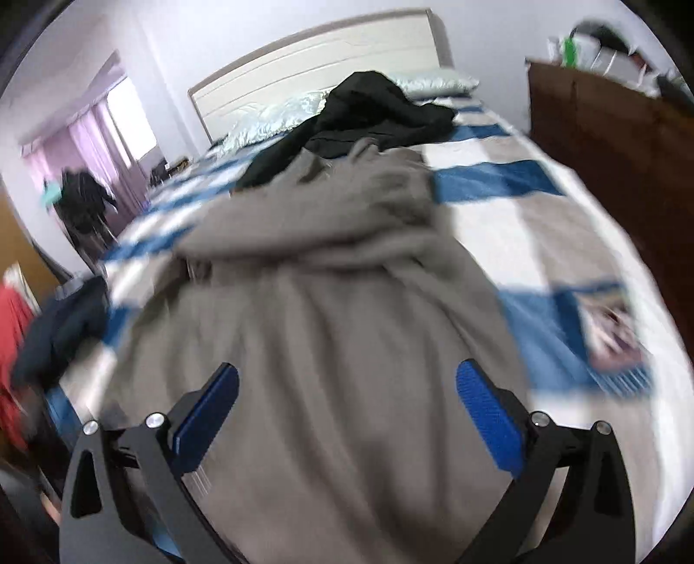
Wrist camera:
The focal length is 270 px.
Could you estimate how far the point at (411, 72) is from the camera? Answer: 106.7 centimeters.
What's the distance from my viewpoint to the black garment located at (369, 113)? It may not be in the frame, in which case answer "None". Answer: 65.7 centimeters.
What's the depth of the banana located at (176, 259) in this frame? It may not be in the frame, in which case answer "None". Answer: None
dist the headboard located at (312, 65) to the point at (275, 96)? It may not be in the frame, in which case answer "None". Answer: 33.3 centimeters.
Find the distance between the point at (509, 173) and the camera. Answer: 37.6 centimeters.
